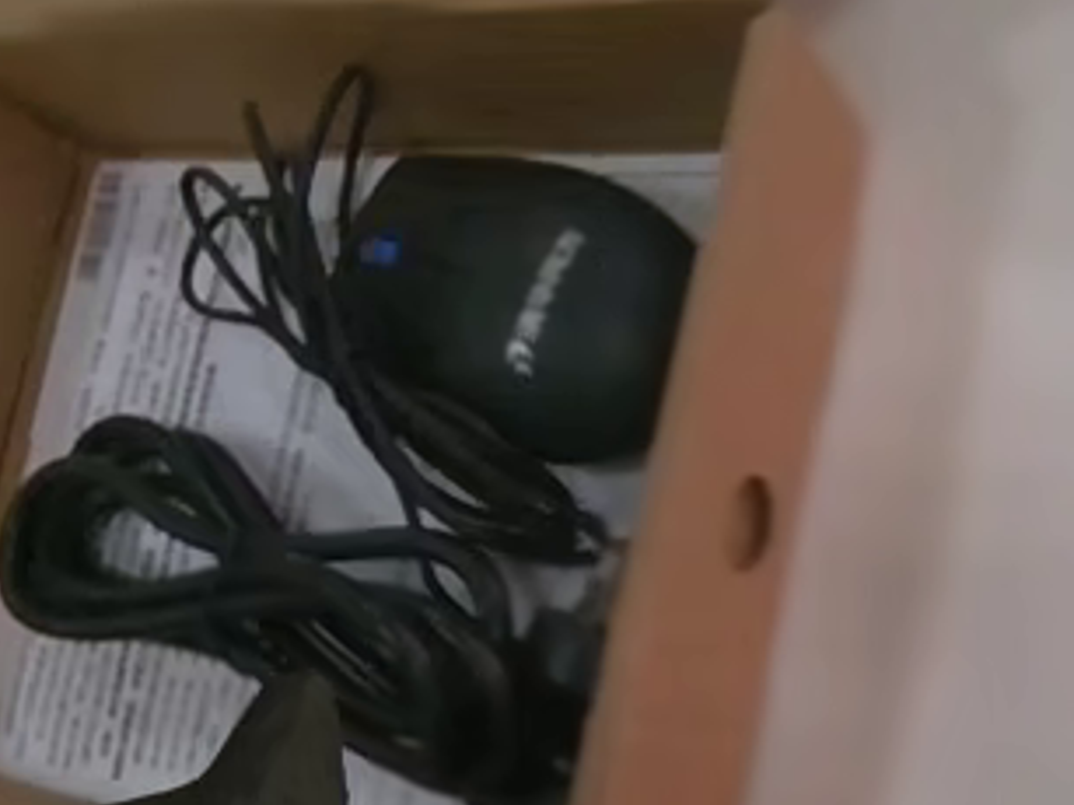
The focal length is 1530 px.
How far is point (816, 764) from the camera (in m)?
0.307
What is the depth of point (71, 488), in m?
0.373
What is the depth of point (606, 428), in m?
0.308
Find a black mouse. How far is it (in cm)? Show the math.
Pixel: (509, 260)
Endpoints: (479, 415), (540, 163)
Size in the image = √((540 - 479)² + (415 - 163)²) = 259 px
Actual size ≈ 5.5 cm
Depth = focal length × actual size / size in the image = 1530 × 5.5 / 259 = 32.5 cm
